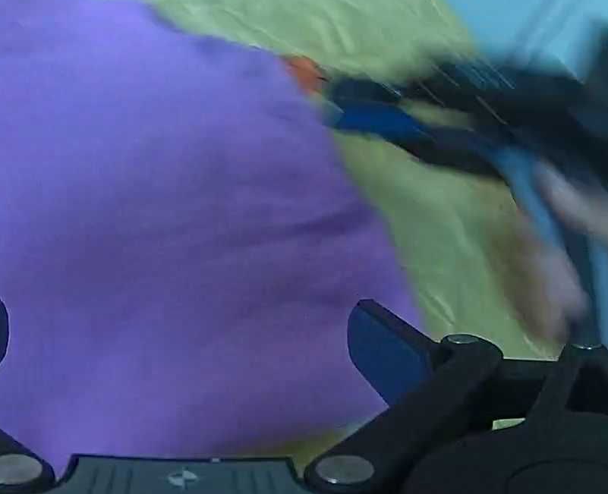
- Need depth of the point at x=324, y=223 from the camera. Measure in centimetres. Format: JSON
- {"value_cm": 32.2}
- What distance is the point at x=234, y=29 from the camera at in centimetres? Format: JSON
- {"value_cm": 40.8}
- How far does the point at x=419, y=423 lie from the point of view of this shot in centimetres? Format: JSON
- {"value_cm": 7.5}
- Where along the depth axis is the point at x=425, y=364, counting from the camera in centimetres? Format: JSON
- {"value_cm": 11.0}
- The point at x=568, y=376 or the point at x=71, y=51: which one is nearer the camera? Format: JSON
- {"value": "point at x=568, y=376"}
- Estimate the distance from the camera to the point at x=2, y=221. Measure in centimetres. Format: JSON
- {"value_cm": 21.7}
